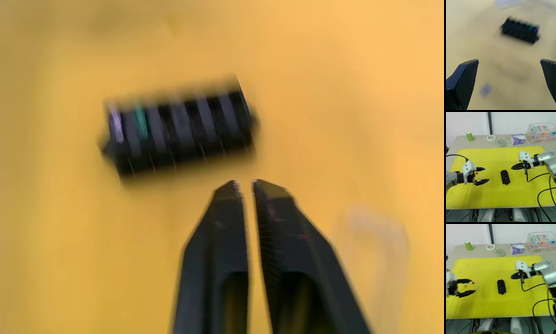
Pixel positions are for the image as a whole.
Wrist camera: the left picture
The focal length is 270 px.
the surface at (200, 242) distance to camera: 2.7 in
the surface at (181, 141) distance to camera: 6.3 in
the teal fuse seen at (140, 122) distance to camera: 6.4 in
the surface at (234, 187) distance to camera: 3.6 in
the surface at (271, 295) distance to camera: 2.6 in
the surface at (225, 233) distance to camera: 2.6 in
